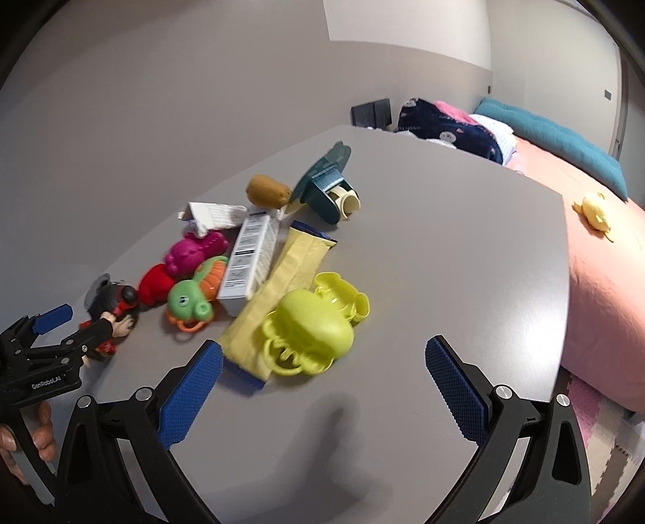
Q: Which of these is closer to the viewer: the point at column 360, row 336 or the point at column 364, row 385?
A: The point at column 364, row 385.
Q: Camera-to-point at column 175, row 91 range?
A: 23.8cm.
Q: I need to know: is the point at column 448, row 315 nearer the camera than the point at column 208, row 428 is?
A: Nope.
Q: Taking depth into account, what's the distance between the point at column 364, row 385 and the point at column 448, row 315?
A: 8.3cm.
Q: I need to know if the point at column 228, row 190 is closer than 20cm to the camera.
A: Nope.
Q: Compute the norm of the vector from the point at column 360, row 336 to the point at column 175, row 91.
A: 39.3cm.
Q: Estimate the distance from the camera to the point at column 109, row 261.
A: 28.0cm.
